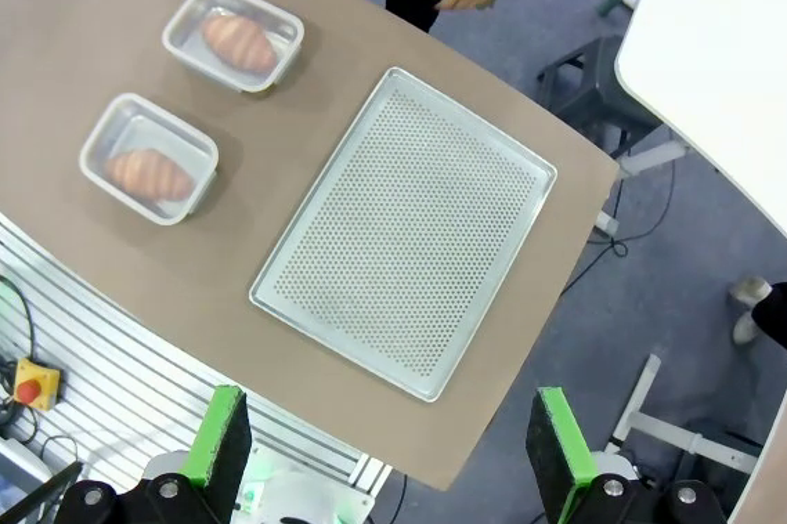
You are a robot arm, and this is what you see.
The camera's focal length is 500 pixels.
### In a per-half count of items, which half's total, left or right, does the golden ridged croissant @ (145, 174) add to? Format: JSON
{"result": "left"}

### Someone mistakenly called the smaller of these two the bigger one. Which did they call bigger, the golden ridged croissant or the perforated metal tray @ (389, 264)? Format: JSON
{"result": "the golden ridged croissant"}

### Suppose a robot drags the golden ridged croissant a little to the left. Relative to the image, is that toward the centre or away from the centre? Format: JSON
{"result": "away from the centre"}

